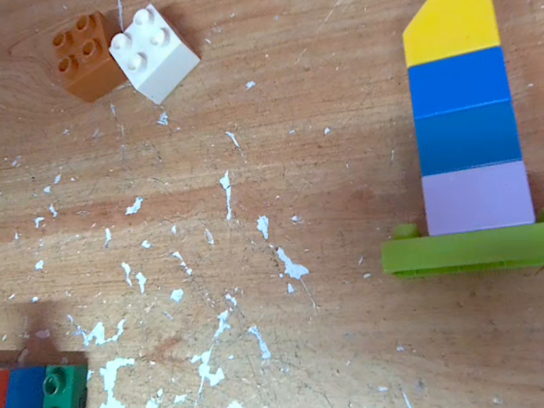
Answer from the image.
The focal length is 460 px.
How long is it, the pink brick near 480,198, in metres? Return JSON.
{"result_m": 0.032}
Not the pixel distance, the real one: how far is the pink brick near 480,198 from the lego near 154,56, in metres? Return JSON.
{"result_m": 0.163}
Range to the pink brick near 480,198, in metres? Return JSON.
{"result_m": 0.149}
